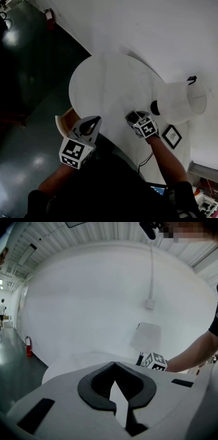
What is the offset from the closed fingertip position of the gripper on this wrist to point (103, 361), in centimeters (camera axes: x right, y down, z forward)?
(-5.9, 19.4, 37.7)

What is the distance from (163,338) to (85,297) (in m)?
0.95

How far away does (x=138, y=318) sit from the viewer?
577mm

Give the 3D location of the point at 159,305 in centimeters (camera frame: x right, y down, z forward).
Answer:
(51.2, -26.3, 53.0)

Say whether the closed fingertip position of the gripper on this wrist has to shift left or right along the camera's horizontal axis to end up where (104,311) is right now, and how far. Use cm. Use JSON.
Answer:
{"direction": "left", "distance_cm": 6.5}

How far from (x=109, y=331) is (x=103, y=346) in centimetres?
17.5

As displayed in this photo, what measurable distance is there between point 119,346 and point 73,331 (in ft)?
1.77

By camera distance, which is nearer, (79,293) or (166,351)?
(166,351)

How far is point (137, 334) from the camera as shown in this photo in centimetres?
37.8

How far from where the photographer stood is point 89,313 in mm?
654

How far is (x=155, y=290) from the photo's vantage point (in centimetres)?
52.0

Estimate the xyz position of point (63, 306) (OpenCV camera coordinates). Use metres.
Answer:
(-0.574, -0.308, 0.707)

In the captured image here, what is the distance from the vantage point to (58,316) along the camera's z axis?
0.73 m

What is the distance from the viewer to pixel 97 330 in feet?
2.14

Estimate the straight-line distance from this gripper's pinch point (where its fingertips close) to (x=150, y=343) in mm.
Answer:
296

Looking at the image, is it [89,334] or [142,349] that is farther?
[89,334]

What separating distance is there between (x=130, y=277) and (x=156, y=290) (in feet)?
1.02

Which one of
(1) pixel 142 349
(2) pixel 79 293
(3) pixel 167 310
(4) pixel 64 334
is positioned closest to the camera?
(1) pixel 142 349

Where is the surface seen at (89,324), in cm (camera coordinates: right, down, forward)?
(-19.8, -6.9, 66.0)

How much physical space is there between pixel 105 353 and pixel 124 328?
315 millimetres

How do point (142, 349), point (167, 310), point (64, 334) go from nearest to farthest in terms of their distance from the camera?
point (142, 349)
point (167, 310)
point (64, 334)

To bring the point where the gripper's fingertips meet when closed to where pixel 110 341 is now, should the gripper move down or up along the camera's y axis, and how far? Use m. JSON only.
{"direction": "down", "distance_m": 0.047}

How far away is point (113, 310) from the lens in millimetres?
613

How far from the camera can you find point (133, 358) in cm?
60.9

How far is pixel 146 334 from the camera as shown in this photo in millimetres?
332

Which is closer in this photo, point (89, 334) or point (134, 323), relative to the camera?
point (134, 323)

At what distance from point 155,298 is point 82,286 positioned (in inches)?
32.43
